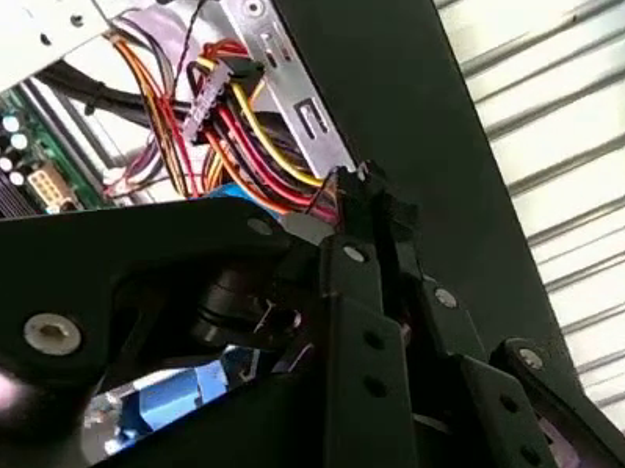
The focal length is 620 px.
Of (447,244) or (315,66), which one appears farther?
(447,244)

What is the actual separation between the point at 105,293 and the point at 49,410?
1.7cm

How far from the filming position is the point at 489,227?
188 millimetres

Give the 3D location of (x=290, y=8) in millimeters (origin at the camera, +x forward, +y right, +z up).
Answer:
(158, -5, 57)

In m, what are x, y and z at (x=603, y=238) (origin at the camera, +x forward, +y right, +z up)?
(0.393, 0.187, -0.003)

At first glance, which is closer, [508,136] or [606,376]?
[508,136]

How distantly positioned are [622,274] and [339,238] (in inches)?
13.75

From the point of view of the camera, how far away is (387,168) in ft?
0.584

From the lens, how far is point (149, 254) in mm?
90

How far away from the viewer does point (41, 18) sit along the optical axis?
6.55 inches

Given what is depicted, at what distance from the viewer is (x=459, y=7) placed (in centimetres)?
32.2

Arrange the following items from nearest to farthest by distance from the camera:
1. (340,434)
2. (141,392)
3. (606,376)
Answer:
(340,434) < (141,392) < (606,376)

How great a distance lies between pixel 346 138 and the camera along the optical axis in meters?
0.174

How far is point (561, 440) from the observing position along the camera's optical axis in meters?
0.107

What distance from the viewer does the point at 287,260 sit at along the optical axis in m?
0.112

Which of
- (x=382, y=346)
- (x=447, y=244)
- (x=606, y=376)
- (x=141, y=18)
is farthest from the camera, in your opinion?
(x=606, y=376)

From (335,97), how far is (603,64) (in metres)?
0.234

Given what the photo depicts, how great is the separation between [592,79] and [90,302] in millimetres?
334

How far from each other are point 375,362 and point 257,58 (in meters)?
0.107

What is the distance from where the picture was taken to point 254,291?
108 millimetres

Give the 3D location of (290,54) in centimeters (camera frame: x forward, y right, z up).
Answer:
(16.7, -0.6, 4.8)

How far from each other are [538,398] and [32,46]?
6.06 inches

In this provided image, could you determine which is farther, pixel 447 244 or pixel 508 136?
pixel 508 136
